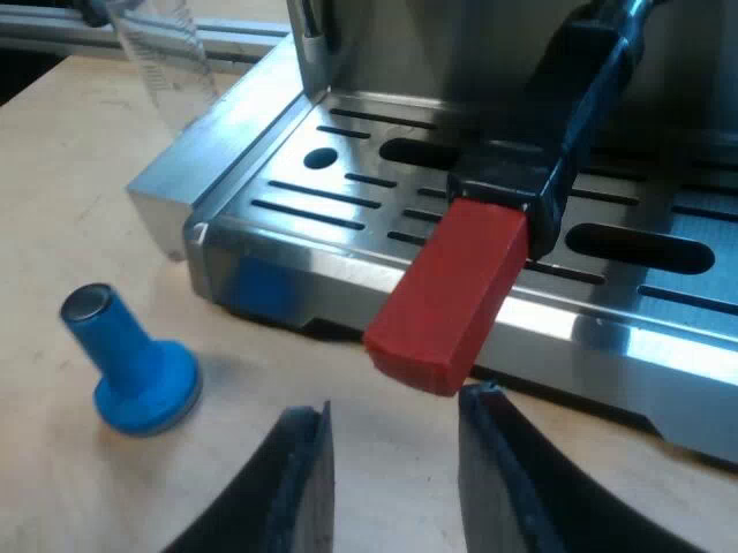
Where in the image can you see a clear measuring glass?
[162,58]

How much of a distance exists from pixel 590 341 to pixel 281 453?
190mm

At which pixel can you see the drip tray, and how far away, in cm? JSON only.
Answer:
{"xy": [346, 195], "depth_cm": 34.2}

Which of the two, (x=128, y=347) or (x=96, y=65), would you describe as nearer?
(x=128, y=347)

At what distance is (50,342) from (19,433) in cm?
6.0

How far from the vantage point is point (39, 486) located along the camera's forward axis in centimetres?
33.1

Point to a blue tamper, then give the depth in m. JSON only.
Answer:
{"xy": [127, 363], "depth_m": 0.320}

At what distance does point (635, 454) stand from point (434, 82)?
21.0 centimetres

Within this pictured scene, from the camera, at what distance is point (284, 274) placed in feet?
1.073

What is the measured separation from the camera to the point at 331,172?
35.7 cm

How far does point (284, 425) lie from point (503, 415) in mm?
32

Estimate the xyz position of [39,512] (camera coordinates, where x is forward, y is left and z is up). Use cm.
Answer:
(32.1, 15.3, -10.1)

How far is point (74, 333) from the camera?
0.304 metres

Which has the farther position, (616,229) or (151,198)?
(151,198)

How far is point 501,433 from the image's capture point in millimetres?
93

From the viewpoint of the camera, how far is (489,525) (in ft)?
0.306

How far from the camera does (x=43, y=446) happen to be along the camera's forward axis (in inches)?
13.66

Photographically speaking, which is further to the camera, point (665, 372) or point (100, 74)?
point (100, 74)

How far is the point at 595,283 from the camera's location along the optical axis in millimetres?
275

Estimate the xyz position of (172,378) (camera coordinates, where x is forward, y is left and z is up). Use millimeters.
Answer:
(338, 99, -43)
